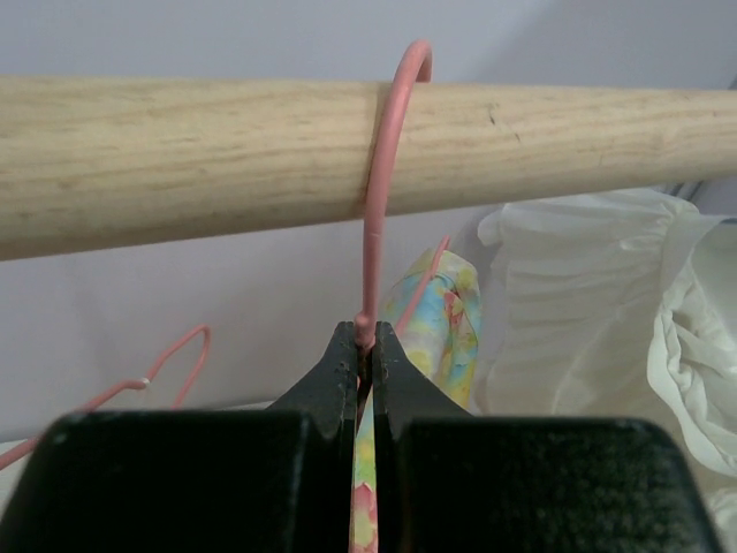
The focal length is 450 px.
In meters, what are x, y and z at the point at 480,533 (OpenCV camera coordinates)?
(0.007, 0.017, 0.029)

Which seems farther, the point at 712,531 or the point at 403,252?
the point at 403,252

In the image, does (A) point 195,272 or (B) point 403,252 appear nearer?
(A) point 195,272

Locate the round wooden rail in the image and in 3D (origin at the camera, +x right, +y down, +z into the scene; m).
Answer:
(174, 151), at (-0.030, -0.019, 0.069)

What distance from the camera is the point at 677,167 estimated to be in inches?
4.92

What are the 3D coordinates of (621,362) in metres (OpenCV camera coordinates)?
(0.206, 0.070, 0.367)

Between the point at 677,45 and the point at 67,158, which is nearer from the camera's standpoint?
the point at 67,158

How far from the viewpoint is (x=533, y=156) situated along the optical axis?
0.10m

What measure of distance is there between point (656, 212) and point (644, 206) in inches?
0.53

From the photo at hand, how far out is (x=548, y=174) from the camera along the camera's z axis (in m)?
0.10

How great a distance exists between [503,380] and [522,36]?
33.8 centimetres

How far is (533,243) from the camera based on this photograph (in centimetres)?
47.2

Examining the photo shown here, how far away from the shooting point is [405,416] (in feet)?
0.24

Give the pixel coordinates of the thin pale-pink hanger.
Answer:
(371, 220)

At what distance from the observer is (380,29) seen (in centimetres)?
37.0

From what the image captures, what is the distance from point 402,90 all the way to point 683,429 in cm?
33.8

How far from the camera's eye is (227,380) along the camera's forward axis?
62.7 centimetres

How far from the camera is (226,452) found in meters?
0.03
